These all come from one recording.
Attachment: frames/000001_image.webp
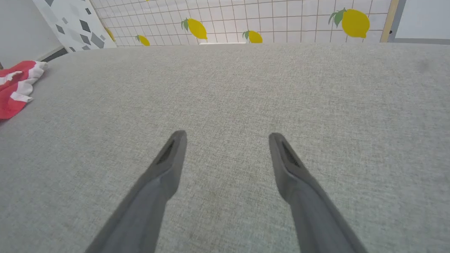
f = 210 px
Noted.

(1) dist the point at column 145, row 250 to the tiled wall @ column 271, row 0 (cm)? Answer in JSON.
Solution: {"answer_cm": 78.7}
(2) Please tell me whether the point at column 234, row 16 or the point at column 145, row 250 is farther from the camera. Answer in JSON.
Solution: {"answer": "point at column 234, row 16"}
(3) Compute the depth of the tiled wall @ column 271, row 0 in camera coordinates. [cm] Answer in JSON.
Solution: {"answer_cm": 67.9}
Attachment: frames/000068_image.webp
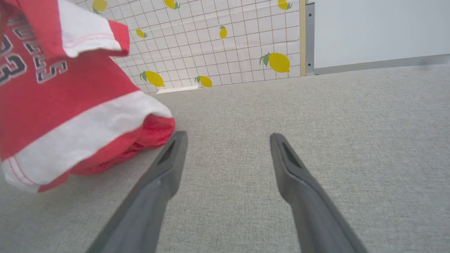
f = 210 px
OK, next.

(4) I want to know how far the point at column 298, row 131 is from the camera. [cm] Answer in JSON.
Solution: {"answer_cm": 25.0}
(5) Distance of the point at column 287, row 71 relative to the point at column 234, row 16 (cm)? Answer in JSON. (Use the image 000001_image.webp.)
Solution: {"answer_cm": 64.6}
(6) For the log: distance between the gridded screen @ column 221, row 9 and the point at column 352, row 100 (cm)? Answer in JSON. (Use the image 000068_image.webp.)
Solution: {"answer_cm": 64.3}
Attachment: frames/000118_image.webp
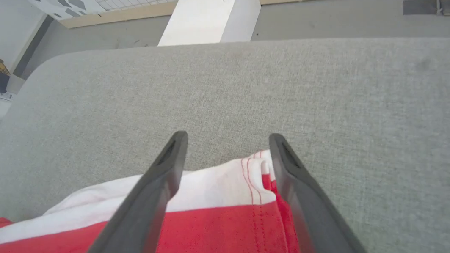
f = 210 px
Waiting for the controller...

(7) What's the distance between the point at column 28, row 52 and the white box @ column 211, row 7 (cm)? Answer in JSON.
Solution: {"answer_cm": 169.6}
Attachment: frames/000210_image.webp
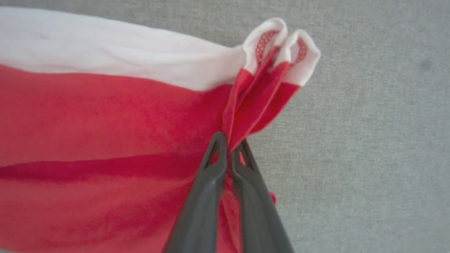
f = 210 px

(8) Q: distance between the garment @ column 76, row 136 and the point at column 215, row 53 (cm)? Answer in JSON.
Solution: {"answer_cm": 9.0}
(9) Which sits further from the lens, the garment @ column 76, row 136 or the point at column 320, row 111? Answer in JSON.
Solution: {"answer": "point at column 320, row 111"}
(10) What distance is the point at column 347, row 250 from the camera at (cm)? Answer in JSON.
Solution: {"answer_cm": 16.5}
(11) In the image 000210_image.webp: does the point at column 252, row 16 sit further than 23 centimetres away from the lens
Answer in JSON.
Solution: {"answer": false}
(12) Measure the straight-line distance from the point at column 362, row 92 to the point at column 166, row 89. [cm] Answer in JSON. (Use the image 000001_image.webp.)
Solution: {"answer_cm": 19.5}
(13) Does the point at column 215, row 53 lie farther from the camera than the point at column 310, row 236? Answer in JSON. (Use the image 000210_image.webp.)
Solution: {"answer": false}
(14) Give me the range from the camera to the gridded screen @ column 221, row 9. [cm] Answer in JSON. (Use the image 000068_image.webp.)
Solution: {"answer_cm": 75.2}
